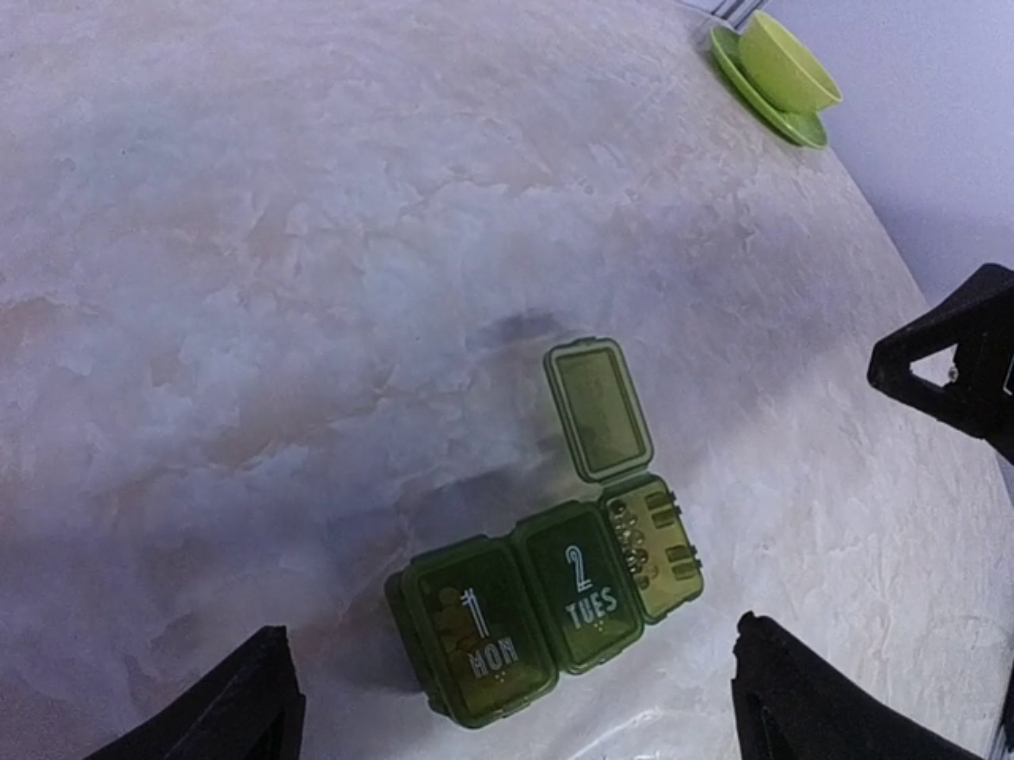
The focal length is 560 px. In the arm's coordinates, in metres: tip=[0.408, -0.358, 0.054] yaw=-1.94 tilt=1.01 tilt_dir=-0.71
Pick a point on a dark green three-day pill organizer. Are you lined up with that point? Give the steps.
Dark green three-day pill organizer: pixel (495, 613)
Going straight down, the gripper lands at: (467, 656)
Offset right in the image ≈ 0.007 m
Offset up in the image ≈ 0.010 m
Image right, in the arm's axes = (cos(yaw), sin(yaw)) = (cos(-1.94), sin(-1.94)) = (-0.361, -0.933)
Image up, in the arm's axes = (-sin(yaw), cos(yaw)) = (0.933, -0.361)
Move = offset right * image right + offset up * image up = 0.007 * (-0.361, -0.933) + 0.010 * (0.933, -0.361) = (0.007, -0.010) m
New position = tip + move = (0.408, -0.358) + (0.007, -0.010) = (0.415, -0.368) m
Distance to move = sqrt(0.007^2 + (-0.010)^2) = 0.012 m
Lined up (within 0.02 m)? 0.012 < 0.02, so yes
